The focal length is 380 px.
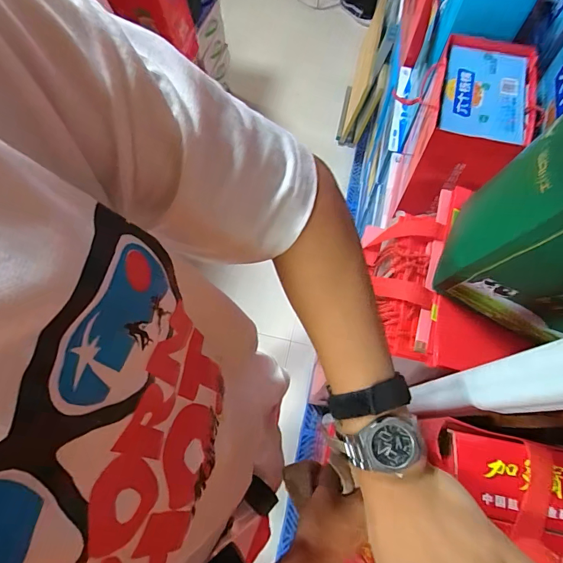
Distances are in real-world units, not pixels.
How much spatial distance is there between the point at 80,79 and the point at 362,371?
0.26m

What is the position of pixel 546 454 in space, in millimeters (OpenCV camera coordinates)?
(217, 142, 306)

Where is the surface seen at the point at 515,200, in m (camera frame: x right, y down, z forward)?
(0.237, -0.082, 0.383)

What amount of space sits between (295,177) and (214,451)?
0.773ft

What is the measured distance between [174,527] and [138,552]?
4.2cm

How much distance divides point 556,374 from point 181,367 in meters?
0.26

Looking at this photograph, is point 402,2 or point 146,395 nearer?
point 146,395

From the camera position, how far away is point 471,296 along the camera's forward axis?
519mm

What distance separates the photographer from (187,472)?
27.8 centimetres

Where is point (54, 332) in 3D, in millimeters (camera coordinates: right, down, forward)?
(-98, 22, 163)

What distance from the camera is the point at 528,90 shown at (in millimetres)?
642

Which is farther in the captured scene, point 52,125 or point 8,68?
point 52,125

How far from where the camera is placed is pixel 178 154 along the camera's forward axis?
0.740 feet

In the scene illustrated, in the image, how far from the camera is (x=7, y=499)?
15.8cm

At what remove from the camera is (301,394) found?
1450mm

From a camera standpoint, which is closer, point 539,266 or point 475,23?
point 539,266

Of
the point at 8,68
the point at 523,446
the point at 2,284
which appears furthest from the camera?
the point at 523,446

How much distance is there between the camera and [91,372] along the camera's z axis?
182 mm

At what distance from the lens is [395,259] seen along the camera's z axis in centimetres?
59.5

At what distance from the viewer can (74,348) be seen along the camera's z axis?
17.3 cm

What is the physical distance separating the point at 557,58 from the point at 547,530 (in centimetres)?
73.4

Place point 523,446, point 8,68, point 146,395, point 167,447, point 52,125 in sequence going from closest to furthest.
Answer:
point 8,68 < point 52,125 < point 146,395 < point 167,447 < point 523,446

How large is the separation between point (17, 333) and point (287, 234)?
0.18 metres
